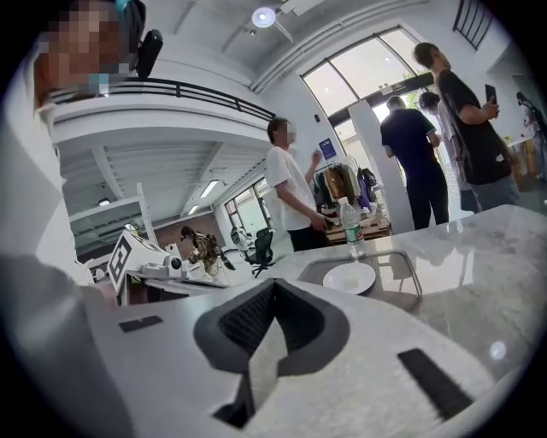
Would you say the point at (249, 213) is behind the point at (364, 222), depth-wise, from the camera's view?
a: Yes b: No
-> a
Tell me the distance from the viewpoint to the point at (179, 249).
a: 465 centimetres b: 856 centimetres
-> a
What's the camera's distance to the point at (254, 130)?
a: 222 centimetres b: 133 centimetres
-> a
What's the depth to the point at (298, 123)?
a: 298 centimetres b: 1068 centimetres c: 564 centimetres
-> a
